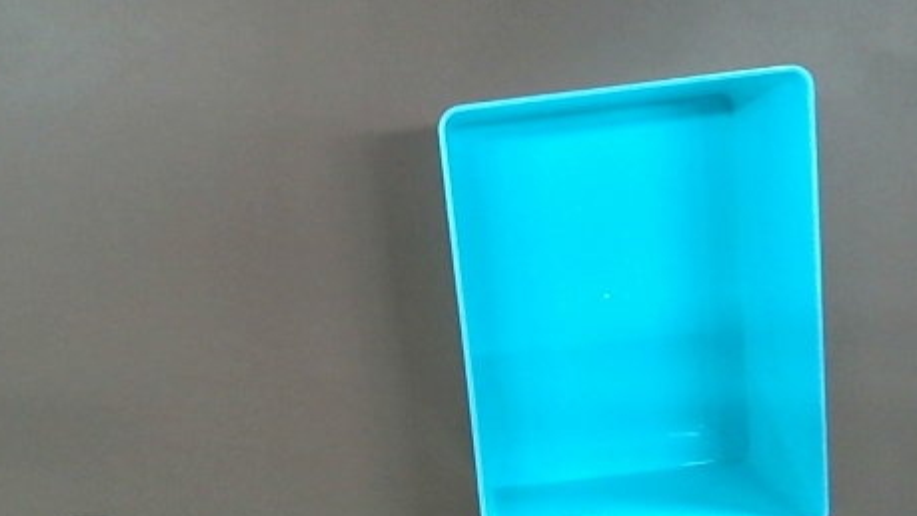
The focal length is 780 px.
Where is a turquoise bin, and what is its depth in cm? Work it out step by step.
Position in the image: (636, 223)
Edge pixels: (461, 336), (821, 297)
Apparent span = sqrt((821 - 461)^2 + (336 - 297)^2) = 362 px
True span: about 25.7 cm
Distance from the camera = focal length * true span / apparent span = 780 * 25.7 / 362 = 55.4 cm
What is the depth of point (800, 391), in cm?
55.3
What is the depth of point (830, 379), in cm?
62.3
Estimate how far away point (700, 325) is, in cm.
61.7
